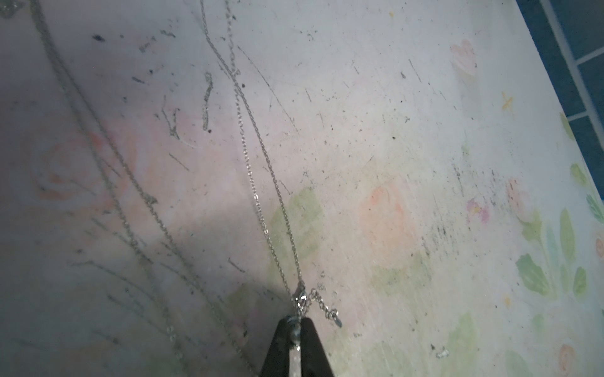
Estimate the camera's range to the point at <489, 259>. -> 16 cm
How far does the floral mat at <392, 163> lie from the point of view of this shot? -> 13 cm
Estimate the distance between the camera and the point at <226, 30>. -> 10 cm
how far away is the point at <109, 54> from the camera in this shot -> 8 cm
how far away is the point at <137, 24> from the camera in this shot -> 9 cm
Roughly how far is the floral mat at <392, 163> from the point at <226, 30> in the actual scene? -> 11 cm
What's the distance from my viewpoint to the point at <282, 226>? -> 10 cm
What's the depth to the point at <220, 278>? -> 9 cm
